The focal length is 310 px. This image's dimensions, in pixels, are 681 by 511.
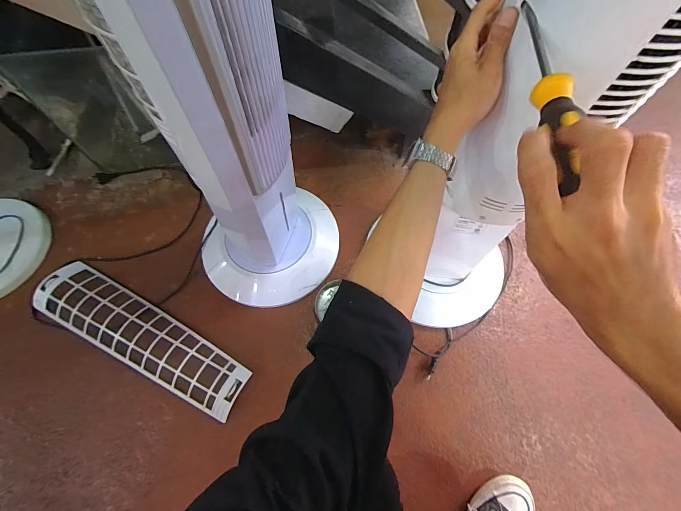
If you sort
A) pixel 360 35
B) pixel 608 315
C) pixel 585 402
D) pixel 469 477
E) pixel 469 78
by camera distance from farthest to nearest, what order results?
pixel 360 35 > pixel 585 402 > pixel 469 477 > pixel 469 78 > pixel 608 315

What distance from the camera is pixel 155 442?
63.6cm

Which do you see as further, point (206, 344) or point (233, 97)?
point (206, 344)

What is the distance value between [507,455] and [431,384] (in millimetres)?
190

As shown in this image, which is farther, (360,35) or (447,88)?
(360,35)

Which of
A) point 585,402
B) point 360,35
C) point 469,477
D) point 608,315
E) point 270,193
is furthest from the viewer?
point 360,35

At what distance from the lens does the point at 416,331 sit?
71.9 cm

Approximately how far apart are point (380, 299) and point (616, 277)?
177mm

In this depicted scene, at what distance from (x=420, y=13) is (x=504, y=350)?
96.8 cm

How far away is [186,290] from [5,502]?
0.49 metres

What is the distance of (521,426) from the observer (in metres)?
0.65

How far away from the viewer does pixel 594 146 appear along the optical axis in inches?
6.38

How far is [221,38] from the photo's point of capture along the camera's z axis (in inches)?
10.91

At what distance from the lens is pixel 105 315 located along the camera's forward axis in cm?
69.6

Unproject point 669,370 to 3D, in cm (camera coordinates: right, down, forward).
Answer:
(20.4, 7.1, 19.1)

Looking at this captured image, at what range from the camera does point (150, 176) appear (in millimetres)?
947

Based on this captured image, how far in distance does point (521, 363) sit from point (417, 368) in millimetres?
242

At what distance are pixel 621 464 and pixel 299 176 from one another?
95.9 cm

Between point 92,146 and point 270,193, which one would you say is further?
point 92,146

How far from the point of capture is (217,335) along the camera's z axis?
700 millimetres

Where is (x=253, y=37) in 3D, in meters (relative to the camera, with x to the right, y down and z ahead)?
(-0.089, -0.224, 0.318)

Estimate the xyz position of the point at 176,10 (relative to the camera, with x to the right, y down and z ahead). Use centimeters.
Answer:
(-13.1, -19.5, 24.6)

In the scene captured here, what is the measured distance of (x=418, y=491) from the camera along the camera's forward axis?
59.4 centimetres
